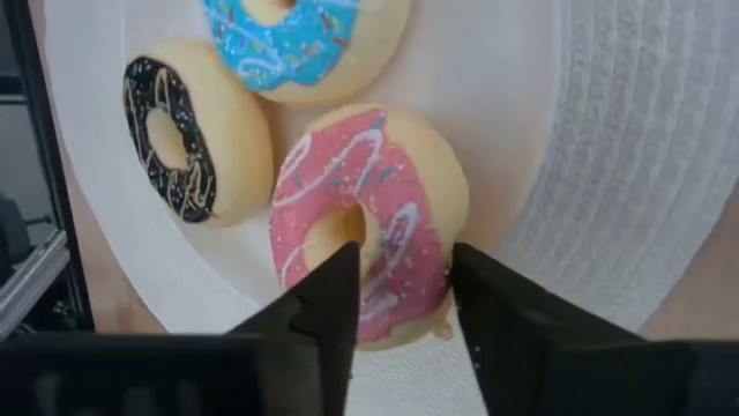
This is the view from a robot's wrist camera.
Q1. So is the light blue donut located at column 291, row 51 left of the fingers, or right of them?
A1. left

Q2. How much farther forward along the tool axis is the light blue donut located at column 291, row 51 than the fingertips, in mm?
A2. 29 millimeters

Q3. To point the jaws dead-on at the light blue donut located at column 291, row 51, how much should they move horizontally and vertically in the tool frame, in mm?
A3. 34 millimeters to the left and 61 millimeters up

